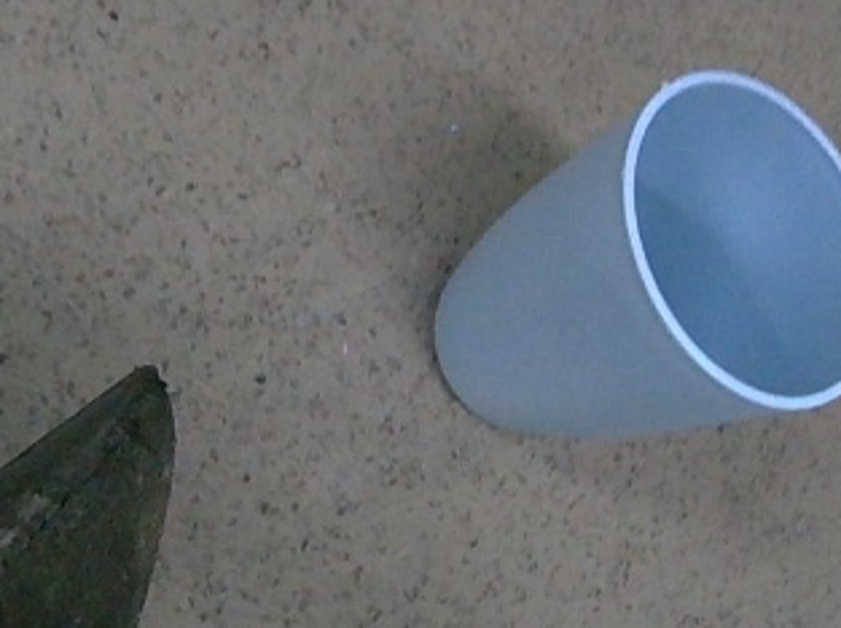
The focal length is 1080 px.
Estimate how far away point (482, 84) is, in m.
0.351
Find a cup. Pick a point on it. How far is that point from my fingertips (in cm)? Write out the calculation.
Where the fingertips would meet: at (607, 445), depth: about 10.2 cm
Cup: at (691, 277), depth: about 30.1 cm
Forward = object depth - fingertip depth = 30.1 - 10.2 = 19.9 cm
Right of the fingertips: about 4.1 cm
Down from the fingertips: about -0.5 cm
Straight-line distance = sqrt(forward^2 + right^2 + down^2) = sqrt(19.9^2 + 4.1^2 + (-0.5)^2) = 20.3 cm
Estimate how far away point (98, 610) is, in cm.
8.5
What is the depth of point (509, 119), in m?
0.352
